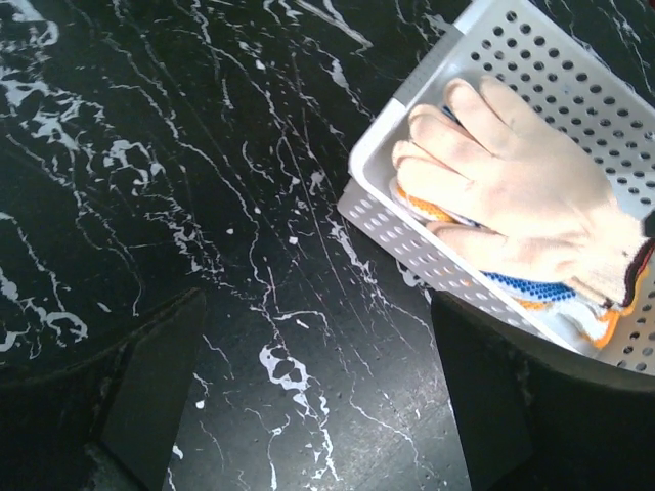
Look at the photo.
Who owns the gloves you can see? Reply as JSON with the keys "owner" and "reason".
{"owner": null, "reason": "The photo doesn't show who the gloves belong to."}
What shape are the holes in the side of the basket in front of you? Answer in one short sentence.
The holes are round.
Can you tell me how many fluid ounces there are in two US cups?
16 fluid ounces
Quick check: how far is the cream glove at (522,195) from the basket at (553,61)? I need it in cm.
11.7 centimeters
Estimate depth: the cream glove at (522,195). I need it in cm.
30.5 centimeters
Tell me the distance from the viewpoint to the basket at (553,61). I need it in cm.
32.0 centimeters
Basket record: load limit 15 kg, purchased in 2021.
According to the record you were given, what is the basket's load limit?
15 kg
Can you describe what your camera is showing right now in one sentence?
A light-coloured perforated basket holding cream work gloves sits on a black surface with white marble-like veins, with two dark gripper fingers at the bottom of the view.
